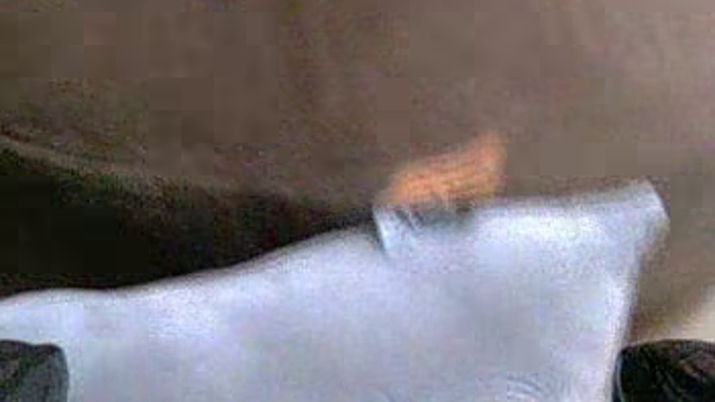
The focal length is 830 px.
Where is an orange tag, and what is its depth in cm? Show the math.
Pixel: (467, 174)
Endpoints: (387, 205), (504, 158)
Size in the image = √((504 − 387)² + (205 − 158)²) = 126 px
Physical size ≈ 5.7 cm
Depth = focal length × physical size / size in the image = 830 × 5.7 / 126 = 37.5 cm
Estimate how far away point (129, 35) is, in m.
0.386
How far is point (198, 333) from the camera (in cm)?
32.1
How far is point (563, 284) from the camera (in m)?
0.320
